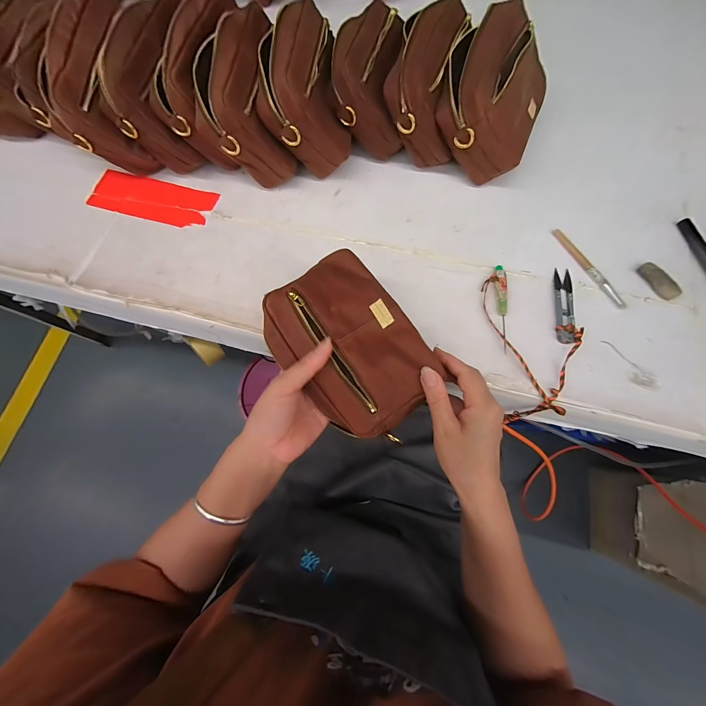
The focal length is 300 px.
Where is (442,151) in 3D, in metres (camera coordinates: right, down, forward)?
(0.122, -0.274, 0.406)

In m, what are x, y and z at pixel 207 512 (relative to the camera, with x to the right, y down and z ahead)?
(-0.134, 0.147, 0.275)

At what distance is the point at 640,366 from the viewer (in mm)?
347

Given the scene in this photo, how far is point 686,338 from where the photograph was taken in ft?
1.171

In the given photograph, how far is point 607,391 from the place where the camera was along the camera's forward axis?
34.6 centimetres

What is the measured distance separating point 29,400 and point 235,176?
1.408 meters

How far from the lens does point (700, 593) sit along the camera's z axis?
25.49 inches

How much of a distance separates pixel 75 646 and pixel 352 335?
11.70 inches

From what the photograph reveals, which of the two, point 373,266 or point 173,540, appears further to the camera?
point 373,266

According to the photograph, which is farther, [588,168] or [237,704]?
[588,168]

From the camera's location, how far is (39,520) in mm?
1228

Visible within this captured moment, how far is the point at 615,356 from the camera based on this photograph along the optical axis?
0.354 m

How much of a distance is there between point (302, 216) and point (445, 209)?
20.1 centimetres

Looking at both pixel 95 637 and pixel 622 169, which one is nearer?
pixel 95 637

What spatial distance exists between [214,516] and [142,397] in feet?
4.945

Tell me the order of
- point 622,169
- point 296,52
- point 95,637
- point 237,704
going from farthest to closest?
1. point 622,169
2. point 296,52
3. point 95,637
4. point 237,704

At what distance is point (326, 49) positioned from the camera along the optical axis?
0.390m

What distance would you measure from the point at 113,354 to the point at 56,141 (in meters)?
1.039

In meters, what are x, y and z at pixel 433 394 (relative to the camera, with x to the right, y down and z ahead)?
(0.077, 0.039, 0.284)

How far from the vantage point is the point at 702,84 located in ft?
1.885

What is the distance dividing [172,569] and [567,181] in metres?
0.684

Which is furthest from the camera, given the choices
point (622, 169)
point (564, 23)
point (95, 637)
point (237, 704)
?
point (564, 23)

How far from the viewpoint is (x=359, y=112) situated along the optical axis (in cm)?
38.8
